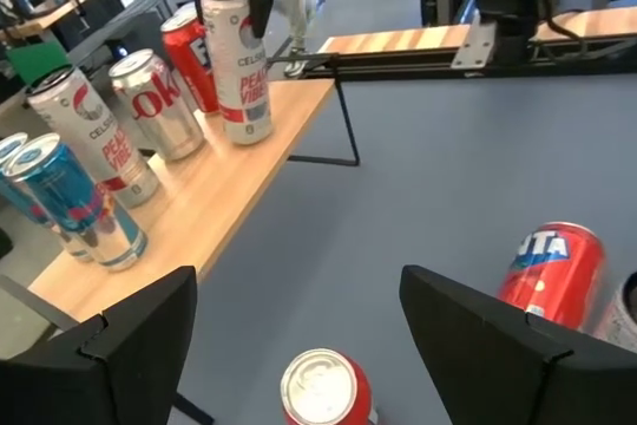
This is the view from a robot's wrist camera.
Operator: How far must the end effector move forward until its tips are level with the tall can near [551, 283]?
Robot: Approximately 16.8 cm
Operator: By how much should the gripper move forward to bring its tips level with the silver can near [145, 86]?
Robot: Approximately 31.3 cm
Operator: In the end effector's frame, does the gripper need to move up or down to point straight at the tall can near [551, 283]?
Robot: Down
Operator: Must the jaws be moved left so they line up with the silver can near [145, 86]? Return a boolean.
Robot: True
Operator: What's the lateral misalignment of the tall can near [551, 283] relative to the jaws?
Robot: Right: 21.9 cm
